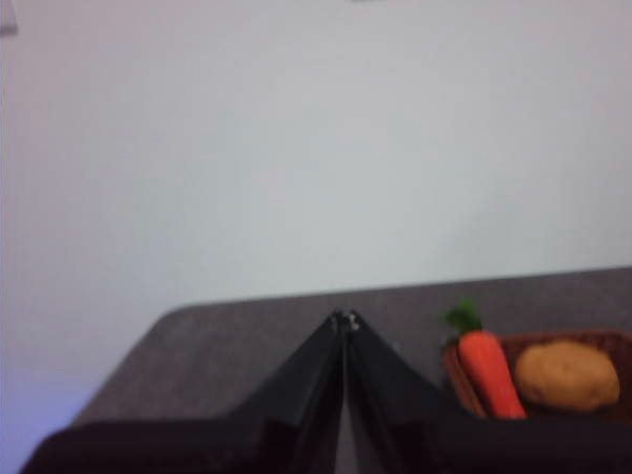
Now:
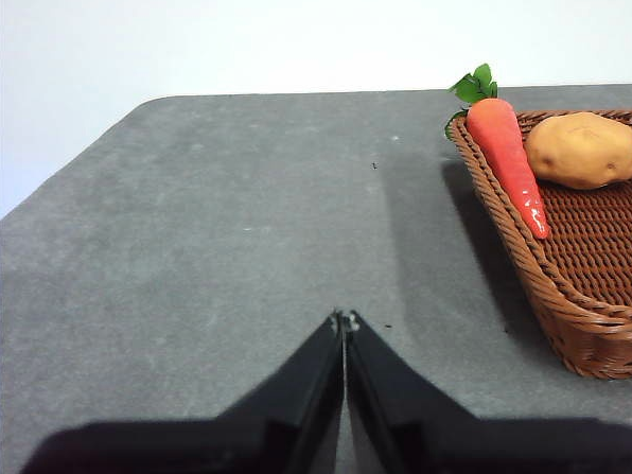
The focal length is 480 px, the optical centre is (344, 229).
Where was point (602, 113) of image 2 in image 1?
[580, 336]
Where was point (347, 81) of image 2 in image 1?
[348, 281]
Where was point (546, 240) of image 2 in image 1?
out of view
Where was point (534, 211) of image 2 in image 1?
hidden
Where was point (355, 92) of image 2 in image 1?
[356, 291]
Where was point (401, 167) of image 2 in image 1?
hidden
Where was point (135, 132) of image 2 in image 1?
[155, 352]
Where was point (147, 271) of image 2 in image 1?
out of view
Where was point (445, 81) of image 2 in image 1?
[438, 276]
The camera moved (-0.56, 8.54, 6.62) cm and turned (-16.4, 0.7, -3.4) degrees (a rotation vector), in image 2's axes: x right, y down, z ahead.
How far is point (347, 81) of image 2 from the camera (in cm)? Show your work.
Same point in image 1: (348, 281)
Lens distortion: small
Corrected for the turn = (348, 281) rotated by (16.4, -0.7, 3.4) degrees = (343, 143)
Parallax in y = 143 - 81 = 62 px
Pixels from centre = 143 - 229 = -86 px
Depth = (focal length · move down - pixels from centre · move ahead) / parallax = (480 · 8.54 - (-86) · 6.62) / 62 = (4099.2 - (-569.32)) / 62 = 4668.52 / 62 = 75.3 cm
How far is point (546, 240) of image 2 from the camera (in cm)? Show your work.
Same point in image 1: out of view, so can't triangulate
Depth ≈ 36.2 cm
